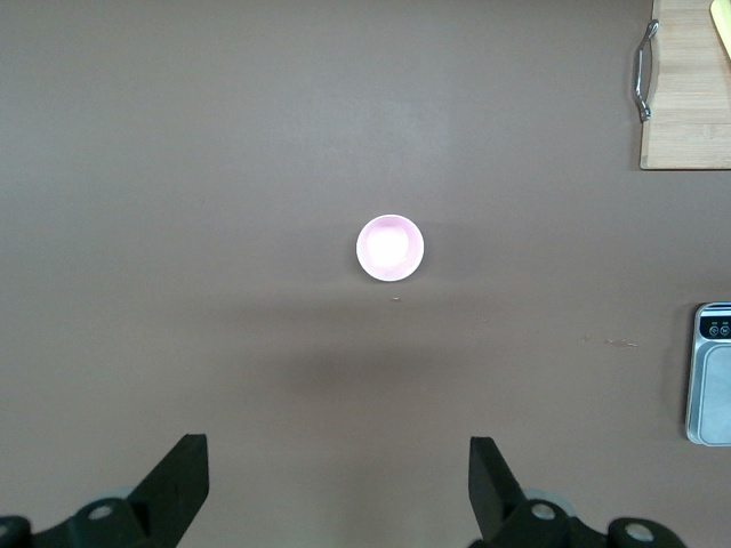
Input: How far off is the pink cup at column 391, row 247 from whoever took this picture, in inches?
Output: 22.7 in.
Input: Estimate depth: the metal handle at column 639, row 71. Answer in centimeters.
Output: 54.8 cm.
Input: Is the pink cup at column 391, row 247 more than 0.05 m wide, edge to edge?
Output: Yes.
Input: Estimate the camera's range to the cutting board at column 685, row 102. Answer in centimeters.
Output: 54.9 cm.
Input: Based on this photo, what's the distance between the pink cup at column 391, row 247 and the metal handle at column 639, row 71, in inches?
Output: 14.9 in.
